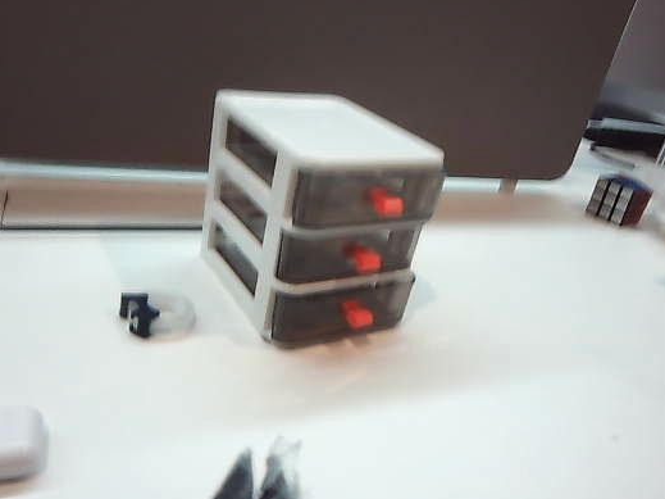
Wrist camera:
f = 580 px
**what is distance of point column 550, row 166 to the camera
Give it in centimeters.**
91.4

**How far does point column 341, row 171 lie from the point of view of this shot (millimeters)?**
402

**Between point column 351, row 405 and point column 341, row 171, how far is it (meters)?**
0.165

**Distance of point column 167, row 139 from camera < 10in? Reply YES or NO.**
NO.

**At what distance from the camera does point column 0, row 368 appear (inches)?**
14.9

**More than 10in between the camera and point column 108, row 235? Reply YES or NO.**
YES.

